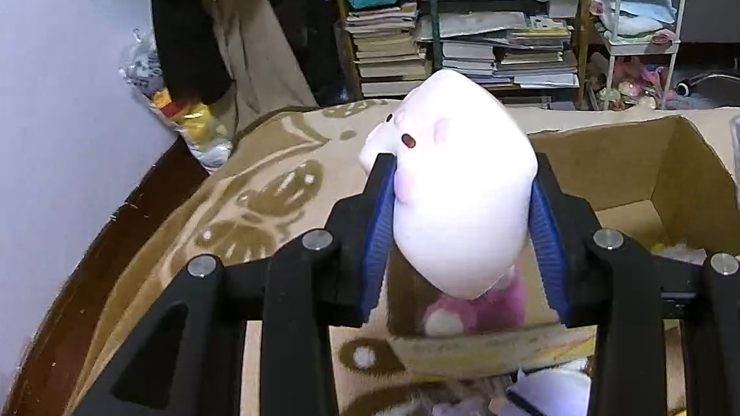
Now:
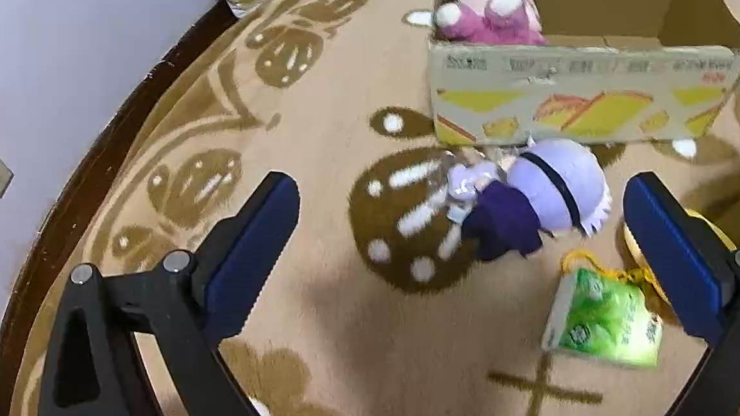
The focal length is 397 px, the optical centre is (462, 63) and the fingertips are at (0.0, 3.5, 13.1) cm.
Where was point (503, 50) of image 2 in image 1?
[477, 338]
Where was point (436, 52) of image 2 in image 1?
[397, 343]
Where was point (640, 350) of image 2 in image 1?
out of view
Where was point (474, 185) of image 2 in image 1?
out of view
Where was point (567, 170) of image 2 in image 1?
out of view
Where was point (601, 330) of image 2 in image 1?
out of view
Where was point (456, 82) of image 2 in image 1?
[427, 357]
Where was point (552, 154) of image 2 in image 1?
[547, 399]
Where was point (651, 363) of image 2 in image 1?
out of view
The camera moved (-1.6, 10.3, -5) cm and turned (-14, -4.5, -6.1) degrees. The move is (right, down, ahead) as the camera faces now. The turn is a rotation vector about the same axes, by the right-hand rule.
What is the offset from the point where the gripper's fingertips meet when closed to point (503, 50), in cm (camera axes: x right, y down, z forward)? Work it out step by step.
In image 1: (477, 338)
Lens distortion: too large to triangulate
Depth by eye ≈ 24.3 cm
Right of the camera = (x − centre x) × depth / focal length = (503 − 462) × 24.3 / 397 = 2.5 cm
Down from the camera = (y − centre y) × depth / focal length = (50 − 63) × 24.3 / 397 = -0.8 cm
From the fingertips = (right, down, depth) − fingertips = (2.5, -0.8, 24.3) − (0.0, 3.5, 13.1) = (2.5, -4.3, 11.2) cm
Is that point where the fingertips would close? no
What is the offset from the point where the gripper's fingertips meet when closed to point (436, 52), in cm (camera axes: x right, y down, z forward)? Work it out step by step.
In image 1: (397, 343)
Lens distortion: too large to triangulate
Depth by eye ≈ 24.7 cm
Right of the camera = (x − centre x) × depth / focal length = (436 − 462) × 24.7 / 397 = -1.6 cm
Down from the camera = (y − centre y) × depth / focal length = (52 − 63) × 24.7 / 397 = -0.7 cm
From the fingertips = (right, down, depth) − fingertips = (-1.6, -0.7, 24.7) − (0.0, 3.5, 13.1) = (-1.6, -4.2, 11.6) cm
Is that point where the fingertips would close? no
